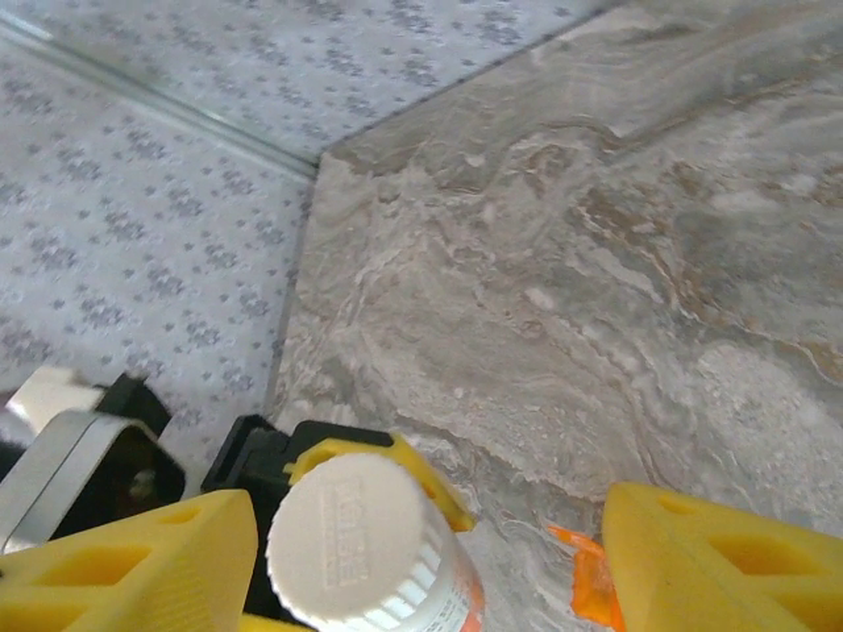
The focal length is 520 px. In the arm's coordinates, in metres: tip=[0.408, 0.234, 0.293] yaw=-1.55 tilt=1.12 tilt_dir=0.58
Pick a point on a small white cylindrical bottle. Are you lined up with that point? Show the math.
Small white cylindrical bottle: at (364, 556)
Spot straight below the gripper: (820, 528)
Error right in the image ≈ -0.034 m
Error up in the image ≈ -0.007 m
Image right, in the arm's axes = (cos(yaw), sin(yaw)) = (cos(-1.55), sin(-1.55)) = (0.021, -1.000)
Image up, in the arm's axes = (-sin(yaw), cos(yaw)) = (1.000, 0.021)
Move = error right · image right + error up · image up = -0.034 · (0.021, -1.000) + (-0.007) · (1.000, 0.021) = (-0.008, 0.034) m
Goal = tip + move = (0.408, 0.234) + (-0.008, 0.034) = (0.400, 0.268) m
Distance to move = √((-0.008)² + 0.034²) = 0.035 m
Lined up (within 0.02 m)? 0.035 ≥ 0.02, so no
